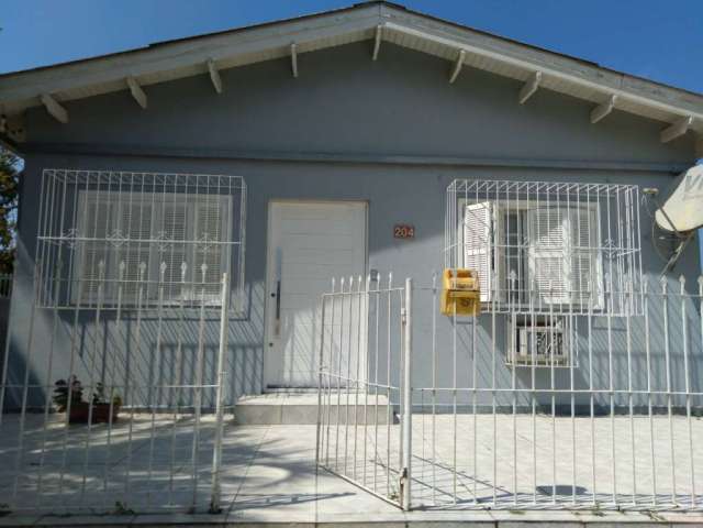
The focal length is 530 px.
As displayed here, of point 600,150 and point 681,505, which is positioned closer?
point 681,505

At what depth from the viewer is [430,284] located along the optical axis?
664cm

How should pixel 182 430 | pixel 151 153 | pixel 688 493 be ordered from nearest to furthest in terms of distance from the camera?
pixel 688 493
pixel 182 430
pixel 151 153

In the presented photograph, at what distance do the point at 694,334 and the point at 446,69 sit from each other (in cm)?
463

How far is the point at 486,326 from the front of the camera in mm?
6598

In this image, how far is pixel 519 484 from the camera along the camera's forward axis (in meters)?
3.79

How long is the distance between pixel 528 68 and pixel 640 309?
10.7 feet

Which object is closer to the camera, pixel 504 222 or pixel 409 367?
pixel 409 367

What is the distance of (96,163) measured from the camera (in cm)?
650

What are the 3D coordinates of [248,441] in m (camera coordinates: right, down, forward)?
(-0.97, 1.68, 5.02)

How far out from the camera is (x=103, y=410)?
18.6 ft

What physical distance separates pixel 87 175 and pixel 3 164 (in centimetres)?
807

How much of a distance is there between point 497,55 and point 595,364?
3.97 m

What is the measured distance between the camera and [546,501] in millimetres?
3406

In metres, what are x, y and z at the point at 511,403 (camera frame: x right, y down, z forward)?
(1.97, 1.71, 6.53)

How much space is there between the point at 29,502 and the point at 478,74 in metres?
6.52

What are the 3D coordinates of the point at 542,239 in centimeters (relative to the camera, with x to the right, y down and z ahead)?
(239, -31, 663)

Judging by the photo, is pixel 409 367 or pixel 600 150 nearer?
pixel 409 367

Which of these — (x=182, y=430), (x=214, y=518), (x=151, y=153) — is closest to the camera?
(x=214, y=518)

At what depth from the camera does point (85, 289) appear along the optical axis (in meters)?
6.32

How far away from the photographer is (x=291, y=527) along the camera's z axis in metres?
3.02

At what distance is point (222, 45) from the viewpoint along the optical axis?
20.4 ft

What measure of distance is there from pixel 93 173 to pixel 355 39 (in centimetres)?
365
